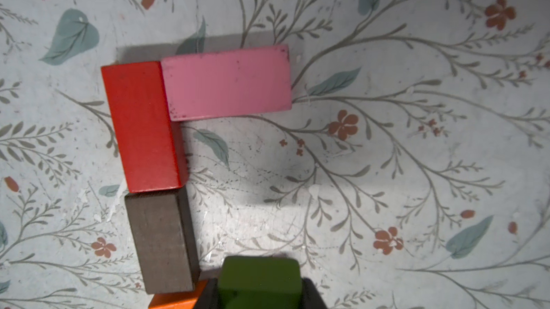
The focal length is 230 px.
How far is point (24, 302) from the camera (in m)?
0.159
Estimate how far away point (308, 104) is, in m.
0.129
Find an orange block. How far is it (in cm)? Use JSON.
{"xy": [170, 307], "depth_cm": 14.3}
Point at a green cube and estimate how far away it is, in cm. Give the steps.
Pixel: (259, 282)
Edges: (220, 299), (299, 303)
Size in pixels = √((299 - 220)² + (303 - 299)²) = 79 px
True size ≈ 2.7 cm
Depth = focal length · true size / size in pixels = 230 · 2.7 / 79 = 7.9 cm
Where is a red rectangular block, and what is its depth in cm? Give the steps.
Pixel: (149, 136)
Edges: (115, 133), (170, 120)
Size in pixels = √((170 - 115)² + (133 - 120)²) = 57 px
True size ≈ 2.9 cm
Depth = focal length · true size / size in pixels = 230 · 2.9 / 57 = 11.7 cm
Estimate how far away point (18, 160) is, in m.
0.136
